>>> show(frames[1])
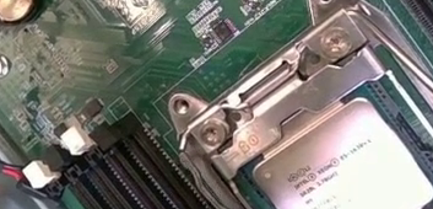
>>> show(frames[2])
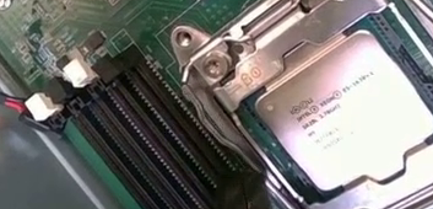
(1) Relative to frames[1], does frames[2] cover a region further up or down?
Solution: Down.
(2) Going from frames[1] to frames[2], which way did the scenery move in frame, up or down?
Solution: Up.
